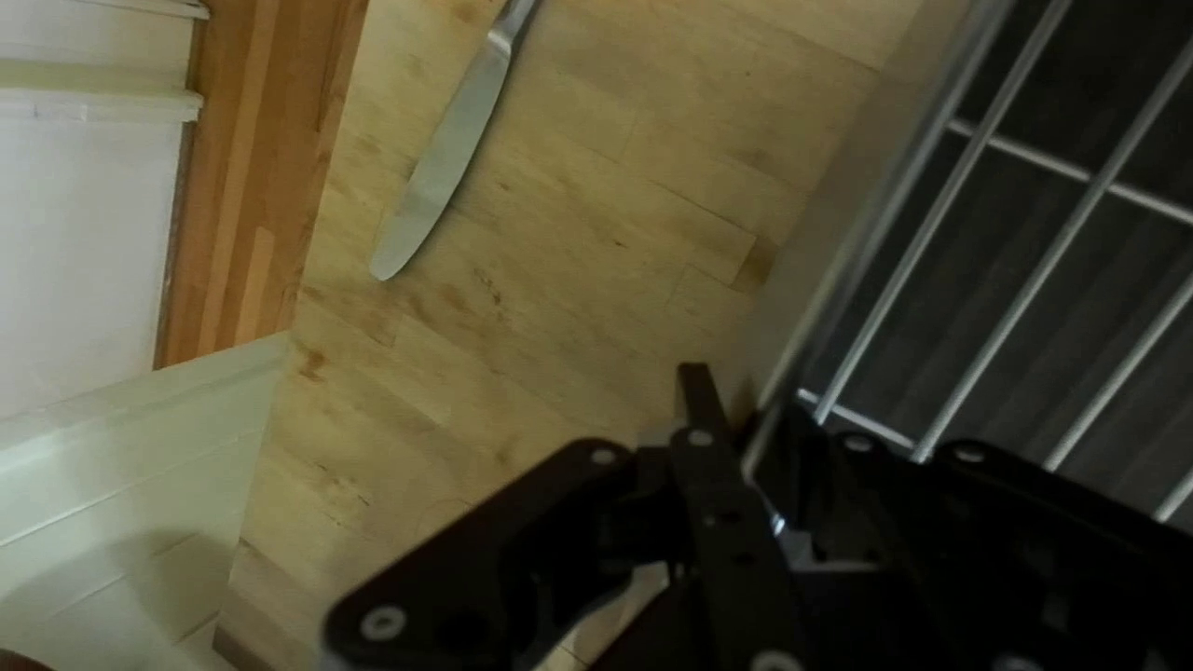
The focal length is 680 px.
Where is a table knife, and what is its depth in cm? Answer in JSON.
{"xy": [447, 167], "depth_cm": 30.9}
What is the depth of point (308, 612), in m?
0.435
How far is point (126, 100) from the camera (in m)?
1.375
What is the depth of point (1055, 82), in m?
0.183
